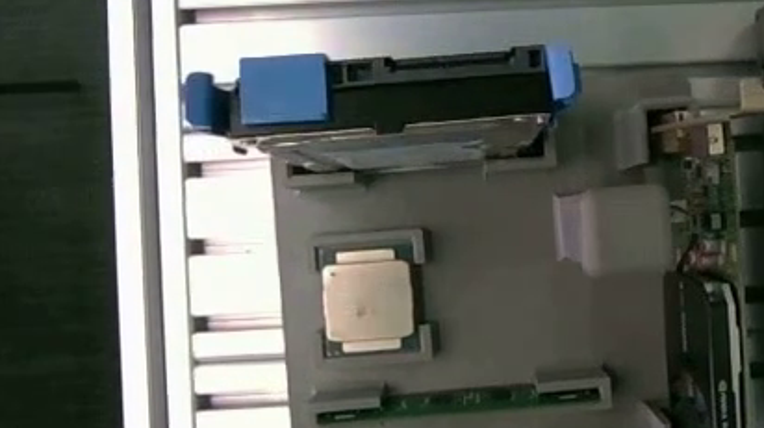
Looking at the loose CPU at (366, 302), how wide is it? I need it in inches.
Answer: approx. 1.7 in
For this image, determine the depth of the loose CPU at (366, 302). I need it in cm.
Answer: approx. 35.6 cm
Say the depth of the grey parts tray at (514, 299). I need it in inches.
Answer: approx. 14.6 in
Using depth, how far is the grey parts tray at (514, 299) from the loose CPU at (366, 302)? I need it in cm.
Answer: approx. 7.4 cm
